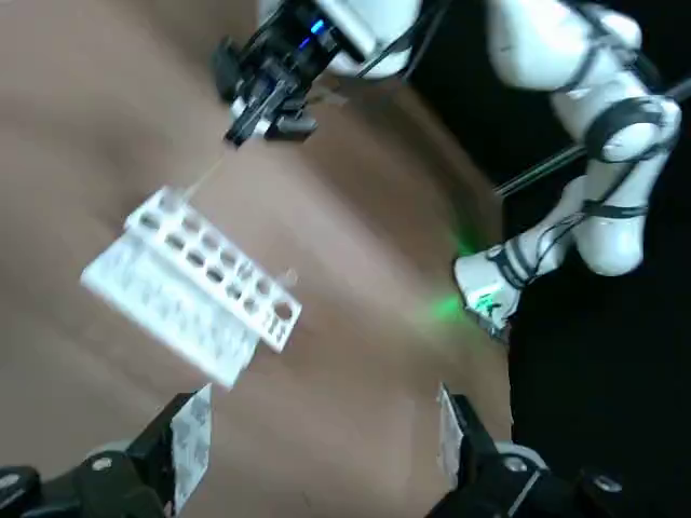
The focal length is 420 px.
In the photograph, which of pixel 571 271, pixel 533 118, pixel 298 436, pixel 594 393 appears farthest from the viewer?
pixel 533 118

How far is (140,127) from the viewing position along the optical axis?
611mm

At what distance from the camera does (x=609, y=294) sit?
3.102ft

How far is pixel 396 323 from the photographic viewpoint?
0.834 metres

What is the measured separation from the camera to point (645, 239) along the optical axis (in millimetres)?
938

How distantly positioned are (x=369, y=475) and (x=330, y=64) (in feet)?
1.839

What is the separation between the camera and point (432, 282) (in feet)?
3.262

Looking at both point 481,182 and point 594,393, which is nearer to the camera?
point 594,393

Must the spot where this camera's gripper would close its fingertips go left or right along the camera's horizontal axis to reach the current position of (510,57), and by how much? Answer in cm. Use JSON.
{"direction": "right", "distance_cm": 22.6}

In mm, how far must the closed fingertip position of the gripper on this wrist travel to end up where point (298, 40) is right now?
342

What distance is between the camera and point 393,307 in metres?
0.848

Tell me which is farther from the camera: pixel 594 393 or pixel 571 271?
pixel 571 271

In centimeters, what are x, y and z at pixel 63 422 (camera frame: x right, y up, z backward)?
(-27.6, -15.3, -40.3)

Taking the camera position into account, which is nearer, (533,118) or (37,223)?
(37,223)

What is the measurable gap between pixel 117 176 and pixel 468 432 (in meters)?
0.578

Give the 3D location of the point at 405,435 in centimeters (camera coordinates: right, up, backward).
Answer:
(9.9, -29.2, -71.5)

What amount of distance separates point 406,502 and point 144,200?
597 mm

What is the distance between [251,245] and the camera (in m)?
0.659

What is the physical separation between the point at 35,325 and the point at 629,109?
2.616 ft

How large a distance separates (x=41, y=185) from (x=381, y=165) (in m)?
0.752

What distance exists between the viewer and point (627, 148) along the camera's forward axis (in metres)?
0.627

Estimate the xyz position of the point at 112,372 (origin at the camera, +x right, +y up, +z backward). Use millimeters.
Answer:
(-254, -117, -450)

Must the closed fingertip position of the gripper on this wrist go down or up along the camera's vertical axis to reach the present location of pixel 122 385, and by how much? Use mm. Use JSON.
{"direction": "down", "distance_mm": 81}

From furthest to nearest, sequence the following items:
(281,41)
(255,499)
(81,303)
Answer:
(255,499) → (81,303) → (281,41)

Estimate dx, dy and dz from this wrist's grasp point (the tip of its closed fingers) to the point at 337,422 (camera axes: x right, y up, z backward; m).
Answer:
(-0.007, -0.186, -0.472)

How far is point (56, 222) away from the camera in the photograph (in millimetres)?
476

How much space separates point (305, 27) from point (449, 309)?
2.466 feet
